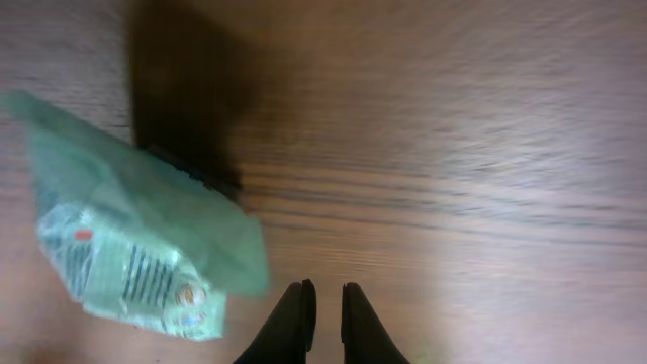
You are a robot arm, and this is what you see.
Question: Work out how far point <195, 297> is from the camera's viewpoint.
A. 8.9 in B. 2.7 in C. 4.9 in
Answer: C.

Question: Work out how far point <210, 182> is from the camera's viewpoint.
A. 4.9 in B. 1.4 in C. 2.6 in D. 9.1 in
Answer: A.

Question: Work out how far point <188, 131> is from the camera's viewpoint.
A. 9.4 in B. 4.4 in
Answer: B.

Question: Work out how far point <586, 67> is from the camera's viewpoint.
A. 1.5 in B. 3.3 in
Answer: B.

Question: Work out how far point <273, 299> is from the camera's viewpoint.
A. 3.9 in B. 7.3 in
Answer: B.

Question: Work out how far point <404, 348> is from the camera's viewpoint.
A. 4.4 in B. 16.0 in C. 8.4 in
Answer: C.

